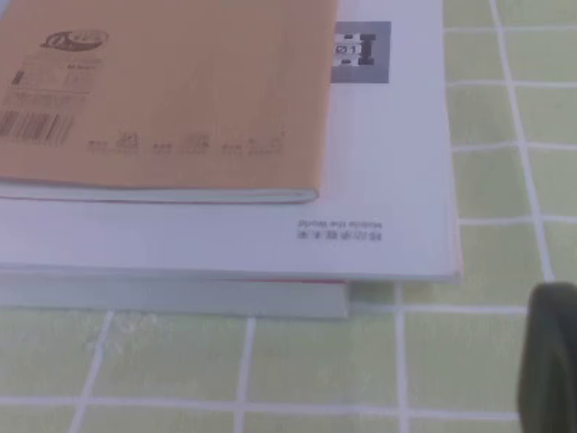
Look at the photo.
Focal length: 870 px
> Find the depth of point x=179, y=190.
Depth: 290 millimetres.
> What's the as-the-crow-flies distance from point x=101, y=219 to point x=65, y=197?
My estimate is 17 millimetres.
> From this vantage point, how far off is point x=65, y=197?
Looks like 297 millimetres.
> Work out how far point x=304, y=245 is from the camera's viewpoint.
About 276 millimetres.
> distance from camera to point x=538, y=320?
Roughly 115 millimetres.
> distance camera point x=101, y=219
290 millimetres from the camera.
